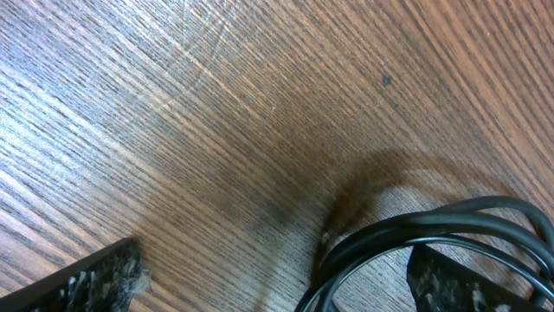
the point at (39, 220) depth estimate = 9.2cm
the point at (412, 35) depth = 9.0cm
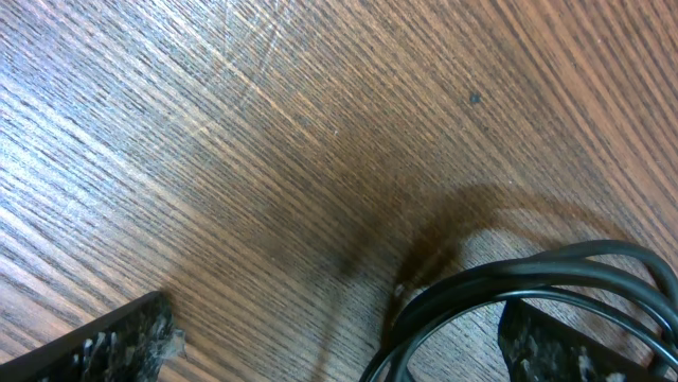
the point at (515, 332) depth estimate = 8.9cm
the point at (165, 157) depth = 8.8cm
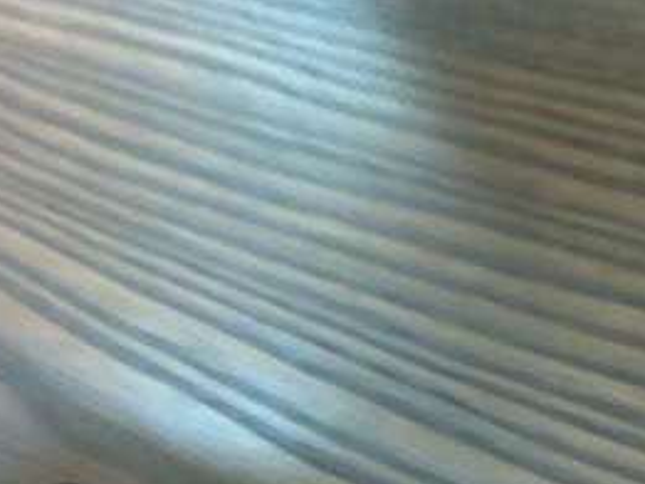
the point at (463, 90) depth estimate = 20.3cm
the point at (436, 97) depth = 20.7cm
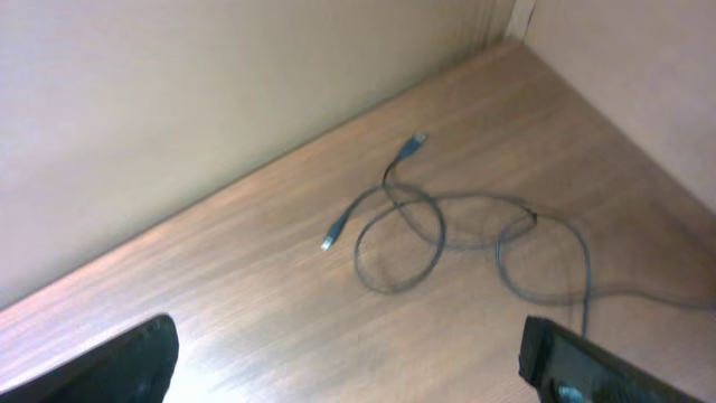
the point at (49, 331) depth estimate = 44.4cm
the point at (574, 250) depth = 39.7cm
